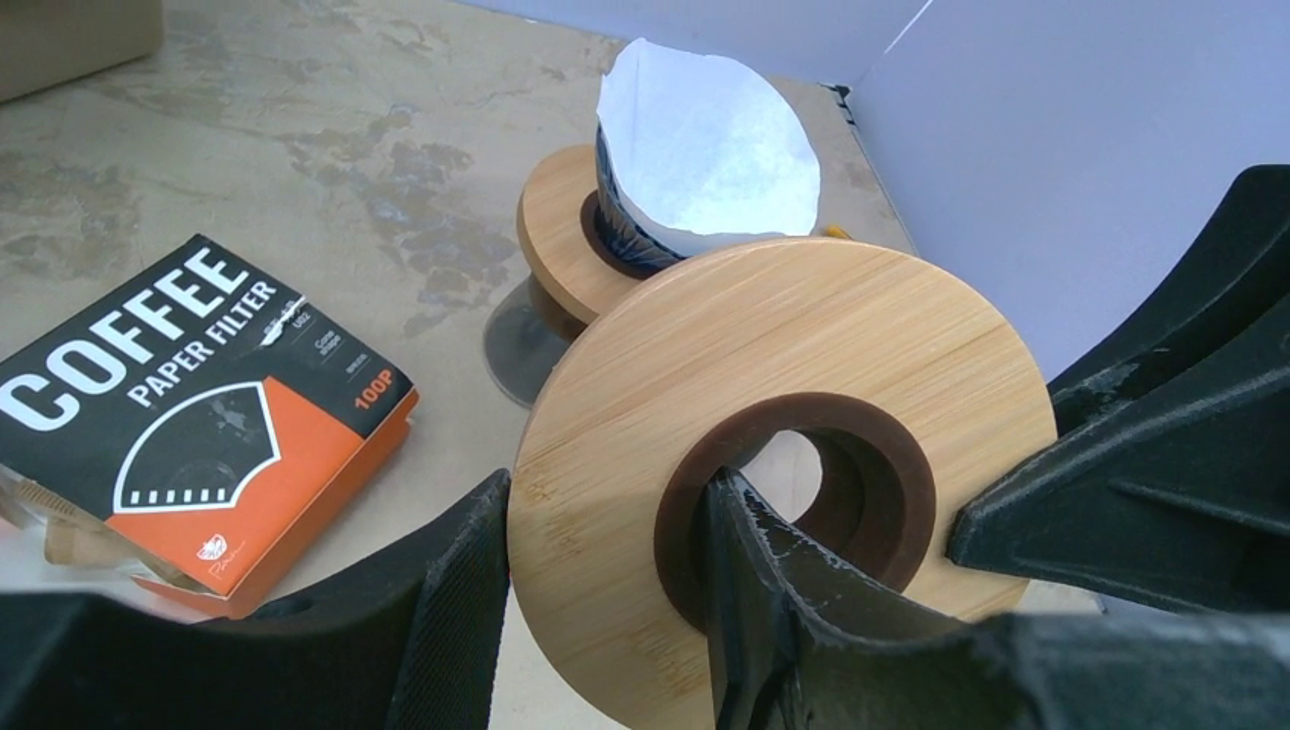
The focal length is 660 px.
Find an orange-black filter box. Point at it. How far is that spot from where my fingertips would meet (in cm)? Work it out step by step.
Where the fingertips would meet: at (619, 478), depth ~ 14.8 cm
Orange-black filter box: at (203, 414), depth ~ 28.9 cm
Forward = object depth - fingertip depth = 28.9 - 14.8 = 14.1 cm
Right of the fingertips ~ -19.4 cm
Down from the fingertips ~ -0.5 cm
Distance = sqrt(forward**2 + right**2 + down**2) = sqrt(14.1**2 + (-19.4)**2 + (-0.5)**2) = 24.0 cm
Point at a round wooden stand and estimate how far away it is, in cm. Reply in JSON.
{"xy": [813, 335], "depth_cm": 12.4}
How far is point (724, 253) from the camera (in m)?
0.120
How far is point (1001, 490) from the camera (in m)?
0.137
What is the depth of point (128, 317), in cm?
29.4
